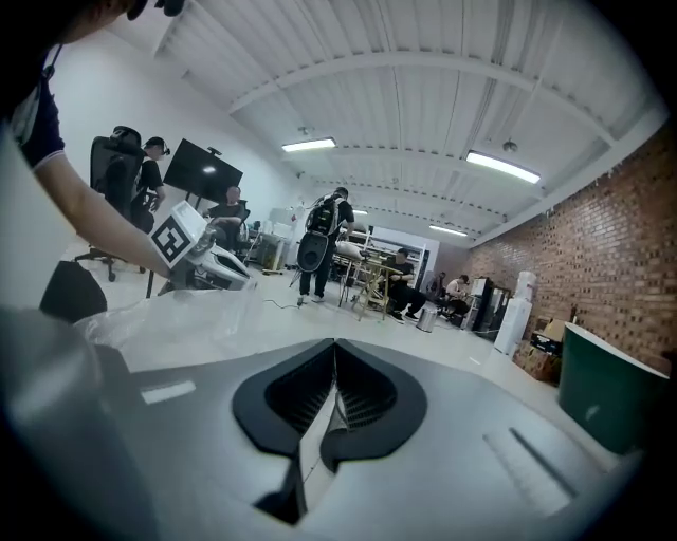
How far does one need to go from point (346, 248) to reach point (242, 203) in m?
1.72

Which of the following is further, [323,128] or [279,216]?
[279,216]

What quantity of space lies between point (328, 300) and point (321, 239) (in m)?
1.06

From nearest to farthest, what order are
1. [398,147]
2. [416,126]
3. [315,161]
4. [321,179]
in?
[416,126], [398,147], [315,161], [321,179]

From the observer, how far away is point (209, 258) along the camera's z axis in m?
0.23

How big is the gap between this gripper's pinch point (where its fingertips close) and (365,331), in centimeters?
162.5

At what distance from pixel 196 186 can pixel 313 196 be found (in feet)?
11.93

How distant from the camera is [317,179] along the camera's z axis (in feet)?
15.44

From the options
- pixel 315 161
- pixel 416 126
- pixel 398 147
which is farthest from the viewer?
pixel 315 161

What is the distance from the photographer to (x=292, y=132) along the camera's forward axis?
270.8 centimetres

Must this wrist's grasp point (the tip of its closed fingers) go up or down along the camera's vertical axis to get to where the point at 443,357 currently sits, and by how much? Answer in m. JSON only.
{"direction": "down", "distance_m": 0.853}

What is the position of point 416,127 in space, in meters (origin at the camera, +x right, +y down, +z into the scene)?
(1.220, -2.140, 1.864)

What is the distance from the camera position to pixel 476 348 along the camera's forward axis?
1.68 meters

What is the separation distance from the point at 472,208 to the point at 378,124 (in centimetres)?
308.1

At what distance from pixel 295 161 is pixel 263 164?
97.1cm

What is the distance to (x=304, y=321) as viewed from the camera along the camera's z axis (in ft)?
4.60

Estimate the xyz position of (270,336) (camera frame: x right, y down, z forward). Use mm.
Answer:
(-449, 478, 972)

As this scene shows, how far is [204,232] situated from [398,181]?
13.940 feet

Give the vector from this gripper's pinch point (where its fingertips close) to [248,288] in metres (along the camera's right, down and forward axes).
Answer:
(-0.163, -0.008, 0.173)

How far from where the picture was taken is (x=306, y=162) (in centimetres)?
383.5

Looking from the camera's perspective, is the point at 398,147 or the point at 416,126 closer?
the point at 416,126

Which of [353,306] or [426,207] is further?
[426,207]

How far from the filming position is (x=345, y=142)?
2720mm

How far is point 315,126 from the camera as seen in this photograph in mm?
2437

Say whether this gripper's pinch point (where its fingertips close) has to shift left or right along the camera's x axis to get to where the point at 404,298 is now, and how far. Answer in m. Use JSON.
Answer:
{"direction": "right", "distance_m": 1.023}

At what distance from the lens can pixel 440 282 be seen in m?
3.53

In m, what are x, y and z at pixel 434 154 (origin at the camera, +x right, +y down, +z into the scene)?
(1.717, -1.964, 2.247)
